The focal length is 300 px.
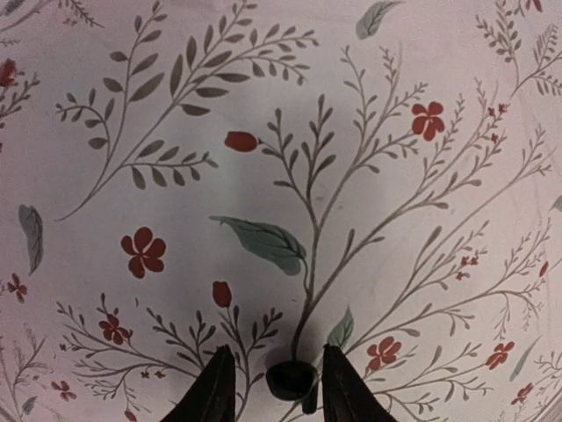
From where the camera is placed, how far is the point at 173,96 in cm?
8.4

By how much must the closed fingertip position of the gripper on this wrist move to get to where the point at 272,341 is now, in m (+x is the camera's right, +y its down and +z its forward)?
(-0.002, -0.004, 0.005)

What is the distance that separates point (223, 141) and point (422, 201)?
0.068 m

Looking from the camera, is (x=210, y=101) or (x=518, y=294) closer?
(x=210, y=101)

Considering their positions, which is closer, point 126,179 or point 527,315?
point 126,179

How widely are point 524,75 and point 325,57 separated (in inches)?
3.56

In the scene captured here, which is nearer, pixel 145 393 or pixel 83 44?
pixel 83 44

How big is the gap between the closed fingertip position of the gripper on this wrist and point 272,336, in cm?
0.8

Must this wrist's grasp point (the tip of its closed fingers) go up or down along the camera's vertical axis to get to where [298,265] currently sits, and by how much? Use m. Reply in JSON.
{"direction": "up", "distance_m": 0.033}

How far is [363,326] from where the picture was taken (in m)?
0.100

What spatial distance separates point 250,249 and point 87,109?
72 millimetres

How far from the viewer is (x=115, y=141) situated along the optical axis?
0.084 meters

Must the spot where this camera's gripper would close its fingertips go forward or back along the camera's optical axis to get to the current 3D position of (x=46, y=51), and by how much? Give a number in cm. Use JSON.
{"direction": "back", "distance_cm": 1.7}

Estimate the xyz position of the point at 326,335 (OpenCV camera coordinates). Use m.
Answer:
(0.017, 0.046, 0.100)

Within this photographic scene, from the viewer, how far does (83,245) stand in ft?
0.291

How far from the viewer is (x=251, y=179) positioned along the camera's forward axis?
8.9 cm

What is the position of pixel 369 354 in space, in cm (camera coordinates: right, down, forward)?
(3.5, 5.7, 10.2)

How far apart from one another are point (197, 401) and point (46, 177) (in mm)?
88

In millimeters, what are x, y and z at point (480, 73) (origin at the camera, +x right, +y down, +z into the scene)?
(76, -50, 88)

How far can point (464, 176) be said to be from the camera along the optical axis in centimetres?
9.4

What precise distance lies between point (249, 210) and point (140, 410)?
103 mm

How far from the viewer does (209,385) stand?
0.068 metres

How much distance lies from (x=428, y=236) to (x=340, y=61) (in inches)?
2.60

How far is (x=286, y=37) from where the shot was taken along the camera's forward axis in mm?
83

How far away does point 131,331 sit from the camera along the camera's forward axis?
0.311 ft
